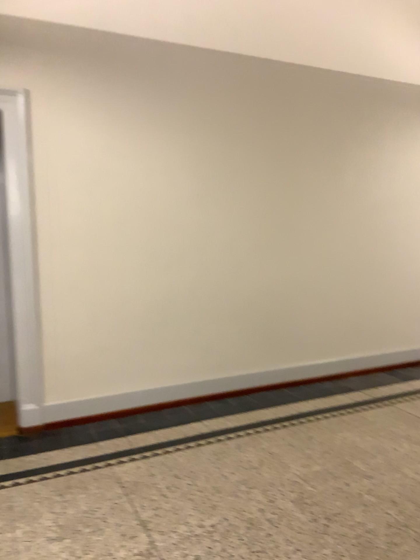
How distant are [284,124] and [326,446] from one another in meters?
2.80

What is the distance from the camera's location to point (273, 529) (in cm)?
234

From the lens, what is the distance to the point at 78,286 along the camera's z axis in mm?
3625

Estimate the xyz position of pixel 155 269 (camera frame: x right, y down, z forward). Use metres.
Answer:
(-0.46, -0.08, 3.89)

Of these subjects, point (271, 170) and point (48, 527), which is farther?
point (271, 170)

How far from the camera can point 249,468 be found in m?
2.95

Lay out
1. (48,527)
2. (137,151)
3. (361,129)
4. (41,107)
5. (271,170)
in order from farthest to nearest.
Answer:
(361,129)
(271,170)
(137,151)
(41,107)
(48,527)

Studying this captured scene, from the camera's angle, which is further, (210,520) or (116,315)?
(116,315)

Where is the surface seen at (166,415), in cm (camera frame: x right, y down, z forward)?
(-36, 111, 379)

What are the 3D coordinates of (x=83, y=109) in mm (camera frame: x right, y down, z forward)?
(-962, -1273, 3527)

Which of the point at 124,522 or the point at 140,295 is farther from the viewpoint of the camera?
the point at 140,295

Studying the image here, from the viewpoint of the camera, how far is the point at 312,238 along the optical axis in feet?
15.0

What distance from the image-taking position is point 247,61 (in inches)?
161

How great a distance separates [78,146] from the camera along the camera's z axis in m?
3.54

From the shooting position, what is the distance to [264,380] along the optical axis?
14.5ft

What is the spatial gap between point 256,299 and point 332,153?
5.38 feet

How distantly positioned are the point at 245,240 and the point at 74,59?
1996 mm

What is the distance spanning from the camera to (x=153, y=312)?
12.8ft

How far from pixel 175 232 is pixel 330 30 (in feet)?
7.98

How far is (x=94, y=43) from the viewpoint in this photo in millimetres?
3537

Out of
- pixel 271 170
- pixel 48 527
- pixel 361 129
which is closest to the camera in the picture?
pixel 48 527

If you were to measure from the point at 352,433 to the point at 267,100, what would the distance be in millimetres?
2897

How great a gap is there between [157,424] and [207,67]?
2946 mm
